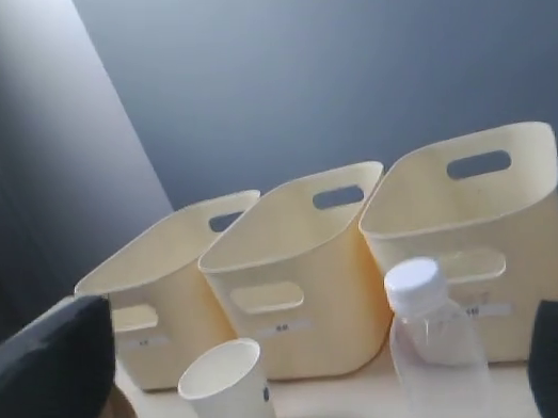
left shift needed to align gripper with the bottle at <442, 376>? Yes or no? No.
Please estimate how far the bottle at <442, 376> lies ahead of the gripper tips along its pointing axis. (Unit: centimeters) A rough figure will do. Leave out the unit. 18
